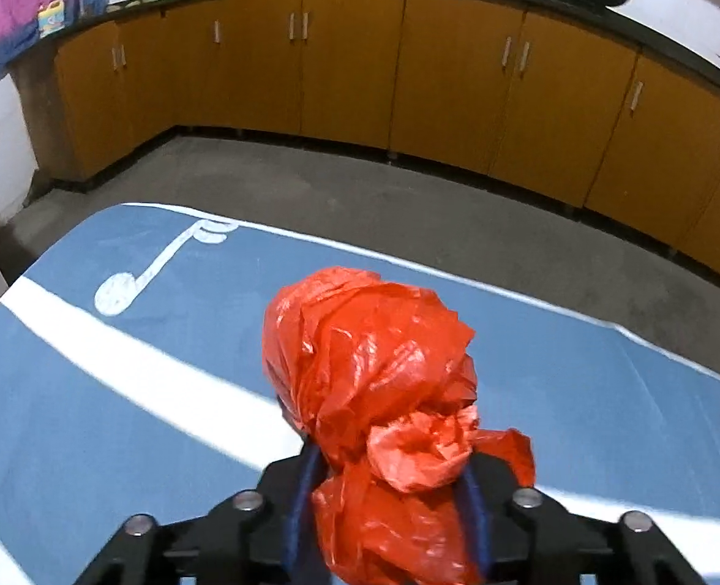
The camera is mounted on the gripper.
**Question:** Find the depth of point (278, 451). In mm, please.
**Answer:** Looks like 133 mm.

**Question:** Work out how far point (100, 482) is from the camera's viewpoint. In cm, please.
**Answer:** Its depth is about 11.5 cm.

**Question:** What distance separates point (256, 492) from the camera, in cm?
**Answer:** Roughly 7.5 cm from the viewpoint.

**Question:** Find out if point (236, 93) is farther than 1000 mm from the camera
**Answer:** Yes

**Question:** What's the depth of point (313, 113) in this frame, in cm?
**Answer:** That's 137.0 cm.

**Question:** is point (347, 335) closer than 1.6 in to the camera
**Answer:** No

